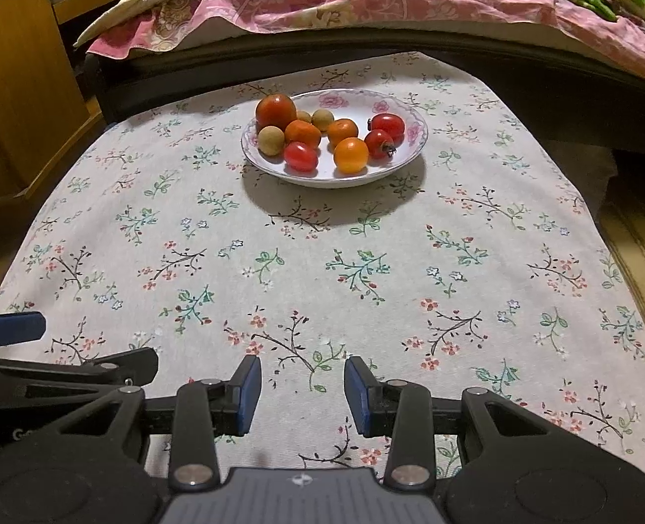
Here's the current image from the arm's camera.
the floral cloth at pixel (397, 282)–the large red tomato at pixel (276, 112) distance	21.2 centimeters
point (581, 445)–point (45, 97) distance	108.7 centimeters
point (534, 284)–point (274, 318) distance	19.7 centimeters
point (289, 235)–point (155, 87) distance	38.4 centimeters
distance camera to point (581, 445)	5.5 centimeters
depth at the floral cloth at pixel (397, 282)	26.6 centimeters
